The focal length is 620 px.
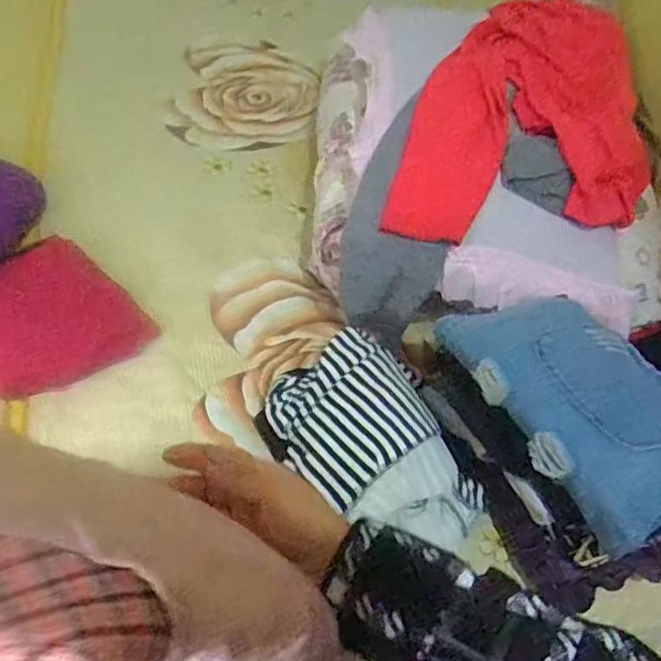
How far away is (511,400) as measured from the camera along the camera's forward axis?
1.922 ft

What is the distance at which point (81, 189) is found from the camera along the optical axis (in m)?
0.934

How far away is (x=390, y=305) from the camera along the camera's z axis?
2.403ft

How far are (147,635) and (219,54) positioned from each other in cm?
116.1

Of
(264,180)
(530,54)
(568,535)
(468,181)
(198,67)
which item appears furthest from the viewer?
(198,67)

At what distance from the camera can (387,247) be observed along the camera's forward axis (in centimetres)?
68.8

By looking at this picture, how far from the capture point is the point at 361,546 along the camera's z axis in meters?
0.351

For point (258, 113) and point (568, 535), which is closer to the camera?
point (568, 535)

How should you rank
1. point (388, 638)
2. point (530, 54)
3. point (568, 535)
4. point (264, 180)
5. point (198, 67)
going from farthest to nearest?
point (198, 67) → point (264, 180) → point (530, 54) → point (568, 535) → point (388, 638)

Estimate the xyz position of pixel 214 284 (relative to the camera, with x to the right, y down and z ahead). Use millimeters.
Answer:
(-157, -62, 847)

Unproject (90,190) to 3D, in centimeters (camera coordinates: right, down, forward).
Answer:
(-35.8, -20.9, 93.7)

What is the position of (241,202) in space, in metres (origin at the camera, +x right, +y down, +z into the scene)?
(-0.134, -0.193, 0.944)

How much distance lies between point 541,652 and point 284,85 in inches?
41.06

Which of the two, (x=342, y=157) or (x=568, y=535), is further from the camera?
(x=342, y=157)

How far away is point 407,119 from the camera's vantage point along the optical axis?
76.3 cm

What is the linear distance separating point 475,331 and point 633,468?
0.185 metres

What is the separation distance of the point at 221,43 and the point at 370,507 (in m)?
0.942

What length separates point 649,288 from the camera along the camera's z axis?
810 millimetres

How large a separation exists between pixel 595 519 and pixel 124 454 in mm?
474

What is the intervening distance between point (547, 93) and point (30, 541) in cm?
75.9

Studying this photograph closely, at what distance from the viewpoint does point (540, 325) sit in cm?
61.3

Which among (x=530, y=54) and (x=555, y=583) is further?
(x=530, y=54)

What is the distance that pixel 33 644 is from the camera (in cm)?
13.7
